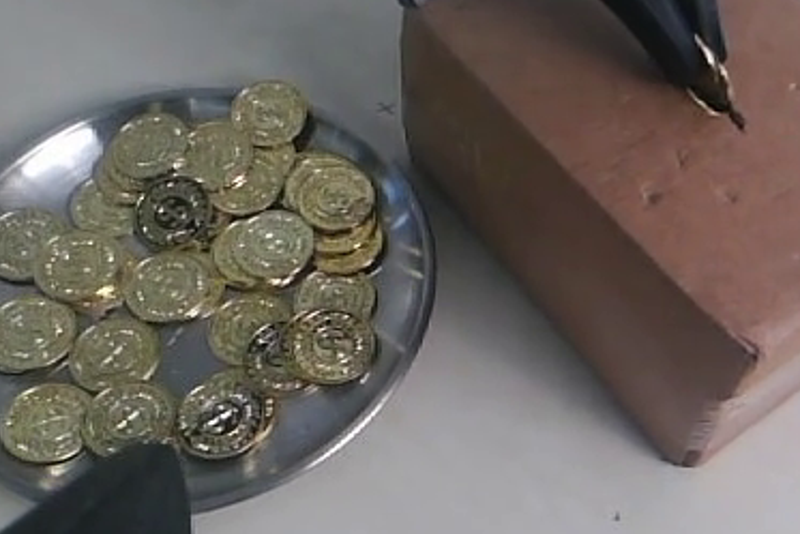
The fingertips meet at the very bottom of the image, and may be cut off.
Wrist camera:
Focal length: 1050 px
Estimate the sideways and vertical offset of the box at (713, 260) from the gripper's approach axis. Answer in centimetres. right by 5.4 centimetres, down by 6.3 centimetres
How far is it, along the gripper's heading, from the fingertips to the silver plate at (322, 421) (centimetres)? about 26.2 centimetres
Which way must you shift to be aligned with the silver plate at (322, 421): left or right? left
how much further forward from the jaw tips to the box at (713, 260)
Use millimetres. about 220 millimetres
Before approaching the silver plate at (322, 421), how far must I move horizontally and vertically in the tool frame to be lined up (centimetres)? left by 8.9 centimetres, down by 14.8 centimetres
